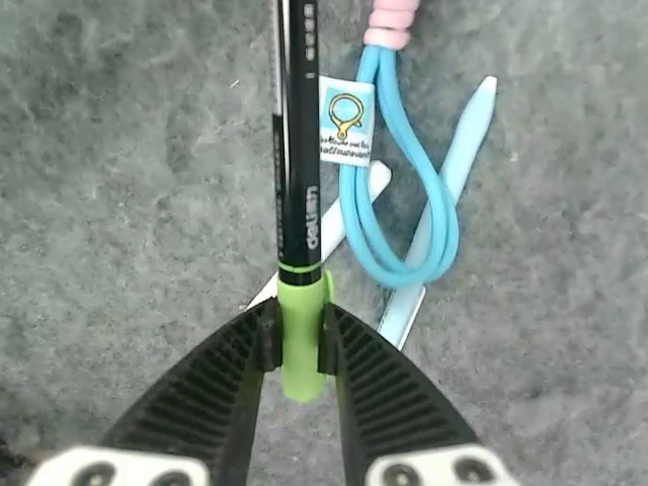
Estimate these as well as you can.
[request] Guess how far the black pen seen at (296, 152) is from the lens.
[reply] About 11.0 cm from the camera.
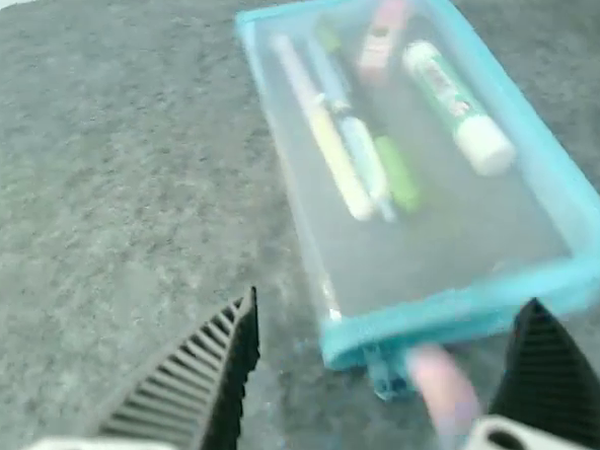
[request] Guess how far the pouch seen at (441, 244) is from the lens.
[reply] About 19.1 cm from the camera.
